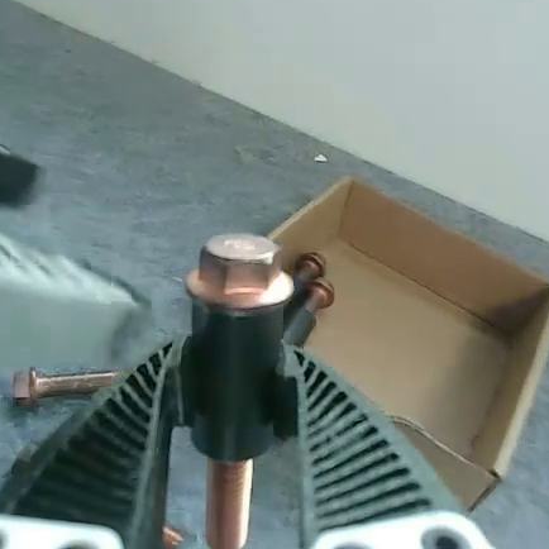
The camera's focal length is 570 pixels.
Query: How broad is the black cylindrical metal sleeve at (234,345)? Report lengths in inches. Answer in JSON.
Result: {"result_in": 0.7}
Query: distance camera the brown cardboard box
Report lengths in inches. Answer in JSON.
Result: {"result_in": 14.4}
